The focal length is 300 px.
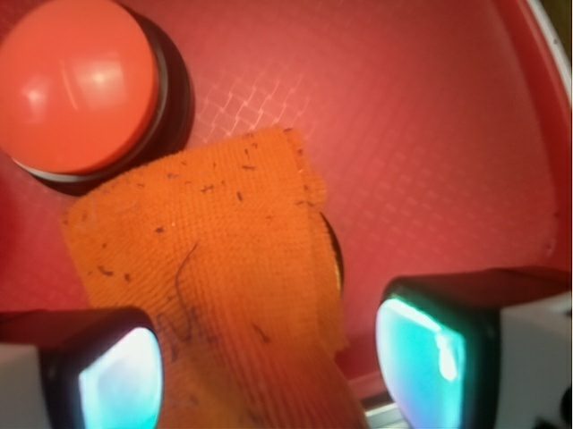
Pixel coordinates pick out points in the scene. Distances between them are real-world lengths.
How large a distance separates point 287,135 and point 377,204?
0.063 metres

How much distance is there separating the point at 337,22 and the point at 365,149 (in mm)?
66

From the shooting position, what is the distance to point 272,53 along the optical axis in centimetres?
14.0

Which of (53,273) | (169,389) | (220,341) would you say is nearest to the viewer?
(220,341)

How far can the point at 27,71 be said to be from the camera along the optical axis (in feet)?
0.333

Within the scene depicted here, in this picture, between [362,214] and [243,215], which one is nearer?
[243,215]

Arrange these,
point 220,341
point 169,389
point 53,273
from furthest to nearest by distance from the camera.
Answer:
point 53,273, point 169,389, point 220,341

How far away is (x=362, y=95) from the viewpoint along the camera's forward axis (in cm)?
14.4

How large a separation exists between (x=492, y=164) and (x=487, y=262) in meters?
0.052

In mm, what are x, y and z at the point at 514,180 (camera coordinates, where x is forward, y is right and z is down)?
(150, 131, -21)

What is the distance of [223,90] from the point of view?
0.456 ft

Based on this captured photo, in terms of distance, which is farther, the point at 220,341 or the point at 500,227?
the point at 500,227

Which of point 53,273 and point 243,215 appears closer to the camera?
point 243,215

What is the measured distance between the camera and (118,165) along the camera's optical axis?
11.4 cm

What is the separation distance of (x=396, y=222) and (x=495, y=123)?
0.257ft

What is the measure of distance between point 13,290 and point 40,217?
1.58 inches

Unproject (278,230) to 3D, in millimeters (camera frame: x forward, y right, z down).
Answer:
(90, 2, 3)

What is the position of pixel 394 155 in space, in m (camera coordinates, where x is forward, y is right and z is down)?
(0.145, 0.061, -0.032)

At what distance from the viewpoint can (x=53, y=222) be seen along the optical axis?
13.6 centimetres

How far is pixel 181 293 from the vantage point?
0.270ft

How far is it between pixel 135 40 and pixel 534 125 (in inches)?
8.03

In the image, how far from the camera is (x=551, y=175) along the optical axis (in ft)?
0.497

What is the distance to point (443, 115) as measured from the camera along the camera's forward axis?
14.7cm
